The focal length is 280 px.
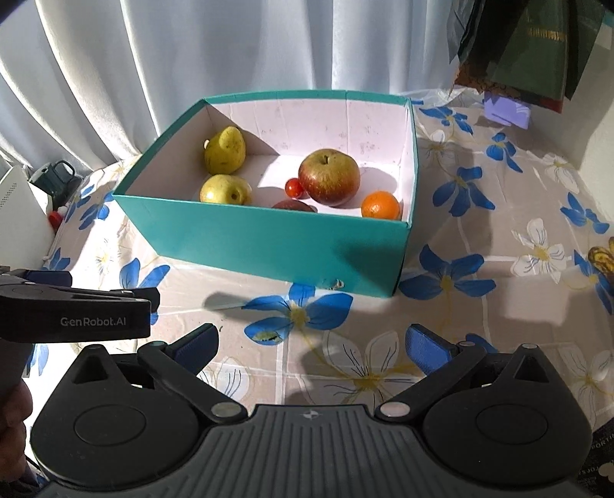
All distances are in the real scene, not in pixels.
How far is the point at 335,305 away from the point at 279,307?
0.181ft

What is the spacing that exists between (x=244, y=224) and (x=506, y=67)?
37.4 centimetres

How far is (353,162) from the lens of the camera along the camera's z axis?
30.4cm

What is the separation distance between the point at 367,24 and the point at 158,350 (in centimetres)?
53.6

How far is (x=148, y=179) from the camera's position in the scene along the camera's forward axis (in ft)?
0.954

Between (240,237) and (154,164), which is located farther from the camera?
(154,164)

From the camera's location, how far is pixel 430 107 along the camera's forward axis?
47.5 centimetres

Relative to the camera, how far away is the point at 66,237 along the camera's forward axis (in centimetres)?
39.0

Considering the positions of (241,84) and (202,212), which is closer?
(202,212)

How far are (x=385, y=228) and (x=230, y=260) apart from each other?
0.160 metres

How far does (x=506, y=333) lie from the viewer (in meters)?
0.227

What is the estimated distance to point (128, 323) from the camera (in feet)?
0.367

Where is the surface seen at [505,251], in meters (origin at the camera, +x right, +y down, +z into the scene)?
(0.227, -0.008, 0.278)

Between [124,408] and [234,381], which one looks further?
[234,381]

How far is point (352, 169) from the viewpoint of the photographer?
0.987 ft

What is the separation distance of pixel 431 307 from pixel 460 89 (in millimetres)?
475

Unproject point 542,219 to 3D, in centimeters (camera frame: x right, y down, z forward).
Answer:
(32.1, -5.4, 29.7)

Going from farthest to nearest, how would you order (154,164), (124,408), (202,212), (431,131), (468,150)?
(431,131) → (468,150) → (154,164) → (202,212) → (124,408)

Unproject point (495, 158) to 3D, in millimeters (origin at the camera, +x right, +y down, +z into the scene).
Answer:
(292, -158, 364)

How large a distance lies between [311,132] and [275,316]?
25.0 cm

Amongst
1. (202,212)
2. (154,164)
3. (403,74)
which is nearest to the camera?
(202,212)

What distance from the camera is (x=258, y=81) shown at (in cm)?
44.9

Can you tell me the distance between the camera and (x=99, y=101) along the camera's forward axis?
357 mm
